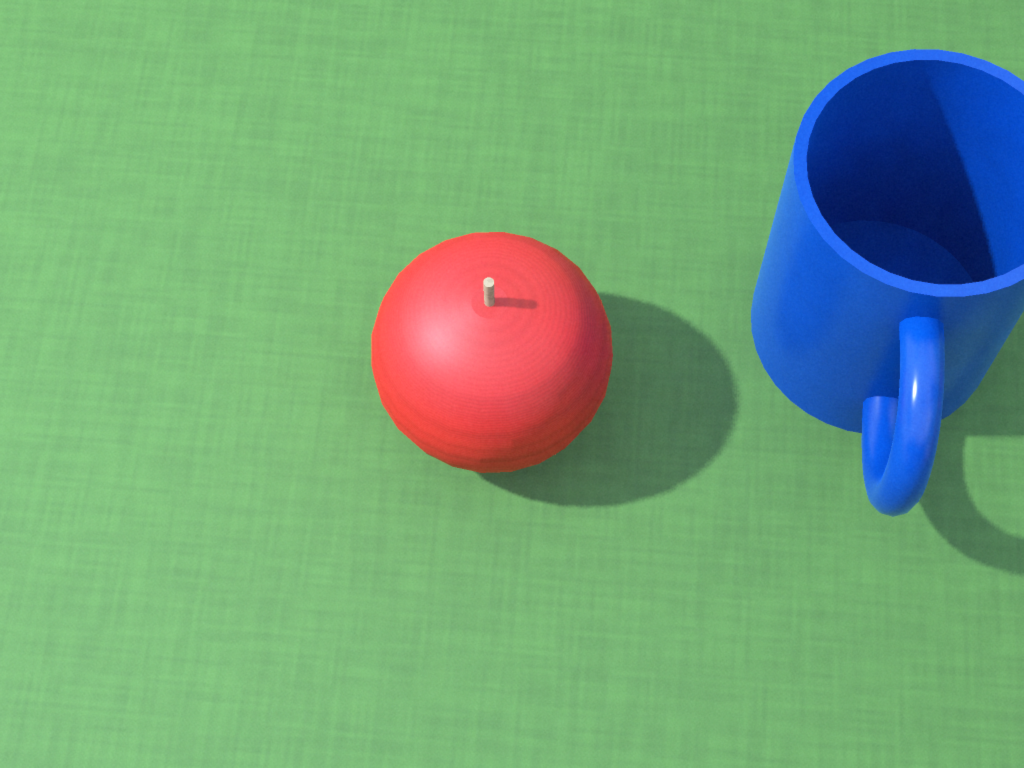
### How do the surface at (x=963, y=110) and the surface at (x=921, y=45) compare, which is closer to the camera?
The surface at (x=963, y=110), I think.

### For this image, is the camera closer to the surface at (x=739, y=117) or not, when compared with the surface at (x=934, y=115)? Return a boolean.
False

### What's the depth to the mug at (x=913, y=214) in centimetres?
Close to 45.8 cm.

